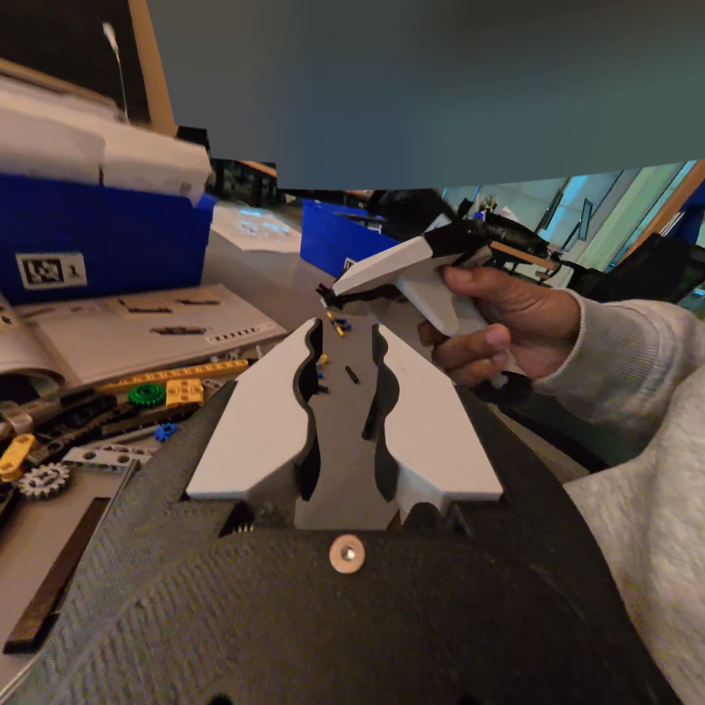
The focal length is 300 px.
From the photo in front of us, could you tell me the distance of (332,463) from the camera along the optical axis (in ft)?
0.681

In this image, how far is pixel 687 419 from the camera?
161mm

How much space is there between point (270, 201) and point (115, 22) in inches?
188.83

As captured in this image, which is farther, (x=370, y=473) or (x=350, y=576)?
(x=370, y=473)

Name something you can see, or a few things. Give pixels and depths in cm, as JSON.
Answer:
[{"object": "yellow beam", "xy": [183, 373], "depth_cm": 22.6}, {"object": "blue bin", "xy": [103, 236], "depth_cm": 26.0}, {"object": "black pin", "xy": [351, 374], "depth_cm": 29.7}, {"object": "green gear", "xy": [147, 394], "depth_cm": 20.2}, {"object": "open instruction booklet", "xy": [133, 328], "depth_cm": 25.6}, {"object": "grey table", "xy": [343, 438], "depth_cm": 22.9}]

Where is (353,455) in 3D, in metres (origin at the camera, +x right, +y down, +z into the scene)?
(0.001, 0.076, 0.220)

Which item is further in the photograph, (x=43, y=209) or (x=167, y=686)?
(x=43, y=209)

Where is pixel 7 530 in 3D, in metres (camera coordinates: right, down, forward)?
(-0.151, 0.078, 0.130)

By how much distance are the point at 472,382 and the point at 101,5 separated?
56.6 cm

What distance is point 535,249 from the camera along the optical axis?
1450 mm

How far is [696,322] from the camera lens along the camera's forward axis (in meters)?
0.213

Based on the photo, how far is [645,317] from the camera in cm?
21.8

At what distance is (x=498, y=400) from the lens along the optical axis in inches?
8.40

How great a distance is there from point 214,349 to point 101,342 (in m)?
0.079

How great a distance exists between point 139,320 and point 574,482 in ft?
1.246

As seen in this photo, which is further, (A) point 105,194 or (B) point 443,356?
(A) point 105,194

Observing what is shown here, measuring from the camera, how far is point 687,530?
0.410 feet

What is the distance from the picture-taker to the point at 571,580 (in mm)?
50
